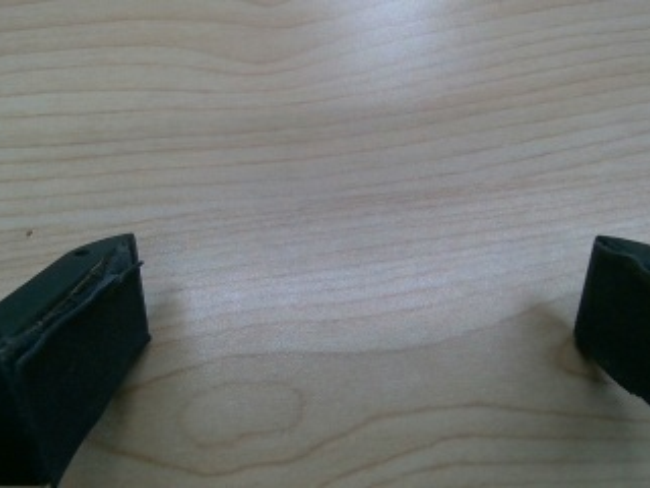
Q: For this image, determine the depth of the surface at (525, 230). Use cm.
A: ~11.1 cm
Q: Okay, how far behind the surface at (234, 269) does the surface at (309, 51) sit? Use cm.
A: ~3.2 cm
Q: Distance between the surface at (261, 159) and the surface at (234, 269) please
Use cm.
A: ~3.3 cm
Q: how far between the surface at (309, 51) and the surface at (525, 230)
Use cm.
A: ~8.4 cm
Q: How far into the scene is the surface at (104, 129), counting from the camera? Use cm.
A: ~12.5 cm
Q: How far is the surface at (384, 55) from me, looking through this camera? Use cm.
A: ~13.8 cm
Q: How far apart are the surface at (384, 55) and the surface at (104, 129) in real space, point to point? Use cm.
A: ~8.7 cm
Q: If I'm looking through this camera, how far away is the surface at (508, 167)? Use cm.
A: ~12.0 cm
